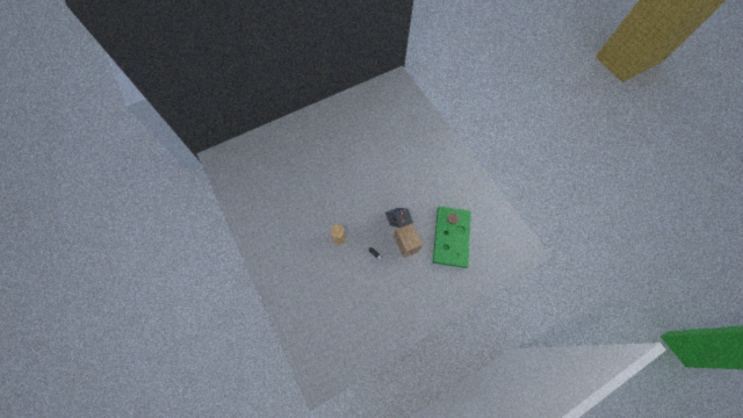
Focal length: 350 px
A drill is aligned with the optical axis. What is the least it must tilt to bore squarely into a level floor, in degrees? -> 23
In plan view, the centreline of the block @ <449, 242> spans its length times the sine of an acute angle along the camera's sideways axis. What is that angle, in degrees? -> 6
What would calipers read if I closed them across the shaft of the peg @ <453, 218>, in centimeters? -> 3.6
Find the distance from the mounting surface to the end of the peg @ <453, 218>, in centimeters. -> 1.1
